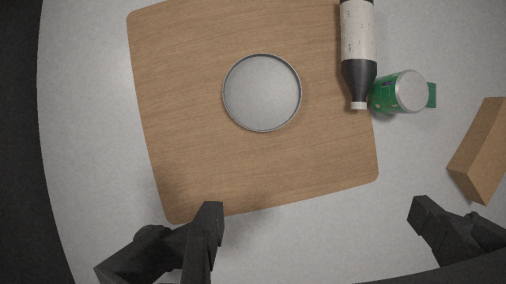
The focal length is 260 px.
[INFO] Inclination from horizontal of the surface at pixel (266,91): 0 deg
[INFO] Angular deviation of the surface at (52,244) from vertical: 0 deg
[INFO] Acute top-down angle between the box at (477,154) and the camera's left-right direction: 50 deg
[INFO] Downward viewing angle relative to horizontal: 84 deg
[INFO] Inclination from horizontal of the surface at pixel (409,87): 0 deg
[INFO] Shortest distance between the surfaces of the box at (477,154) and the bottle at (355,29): 27.8 centimeters
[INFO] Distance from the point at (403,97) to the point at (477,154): 27.4 centimeters
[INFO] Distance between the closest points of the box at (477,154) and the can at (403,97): 21.1 centimeters
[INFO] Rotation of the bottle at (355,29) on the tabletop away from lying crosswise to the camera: 88 deg
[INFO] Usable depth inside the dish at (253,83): 1.7 centimeters
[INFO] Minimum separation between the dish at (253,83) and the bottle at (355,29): 7.9 centimeters
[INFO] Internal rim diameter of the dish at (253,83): 13.7 centimeters
